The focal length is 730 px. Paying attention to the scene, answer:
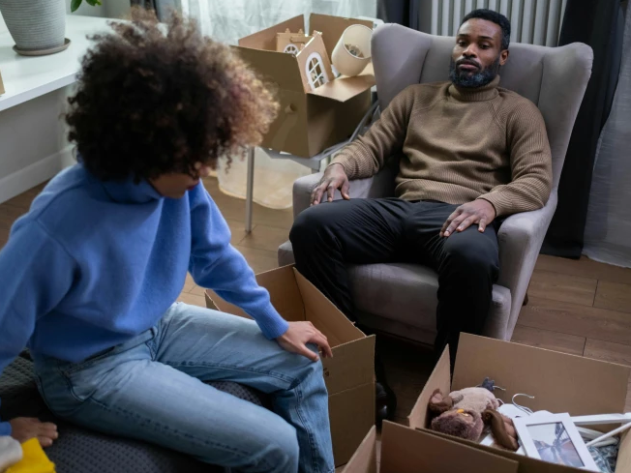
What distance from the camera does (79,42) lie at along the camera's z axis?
2.78m

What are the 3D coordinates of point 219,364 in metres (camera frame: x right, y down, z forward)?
(-0.18, 0.24, 1.39)

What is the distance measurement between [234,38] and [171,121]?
222cm

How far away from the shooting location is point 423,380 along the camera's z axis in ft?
6.64

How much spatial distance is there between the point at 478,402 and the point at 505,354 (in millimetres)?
140

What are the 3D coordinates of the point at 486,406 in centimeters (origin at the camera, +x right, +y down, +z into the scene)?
(38, 38, 163)

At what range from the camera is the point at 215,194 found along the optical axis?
315 cm

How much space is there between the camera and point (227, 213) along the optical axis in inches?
118

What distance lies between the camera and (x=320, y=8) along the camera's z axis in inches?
116

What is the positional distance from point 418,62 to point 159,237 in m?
1.33

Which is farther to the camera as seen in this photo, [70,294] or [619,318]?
[619,318]

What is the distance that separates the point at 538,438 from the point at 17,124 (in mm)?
2461

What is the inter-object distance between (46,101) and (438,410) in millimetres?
2364

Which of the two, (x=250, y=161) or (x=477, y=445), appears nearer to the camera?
(x=477, y=445)

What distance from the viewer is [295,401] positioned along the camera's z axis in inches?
55.3

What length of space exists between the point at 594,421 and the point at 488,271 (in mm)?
411

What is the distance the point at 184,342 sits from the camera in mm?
1398

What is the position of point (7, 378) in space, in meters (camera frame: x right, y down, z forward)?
(-0.60, 0.28, 1.41)

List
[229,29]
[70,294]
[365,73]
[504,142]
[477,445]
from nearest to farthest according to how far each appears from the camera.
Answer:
[70,294] < [477,445] < [504,142] < [365,73] < [229,29]

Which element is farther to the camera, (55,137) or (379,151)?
(55,137)

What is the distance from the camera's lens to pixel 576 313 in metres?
2.31

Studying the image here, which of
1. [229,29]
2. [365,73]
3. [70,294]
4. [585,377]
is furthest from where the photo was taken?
[229,29]

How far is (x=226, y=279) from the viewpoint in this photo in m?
1.43
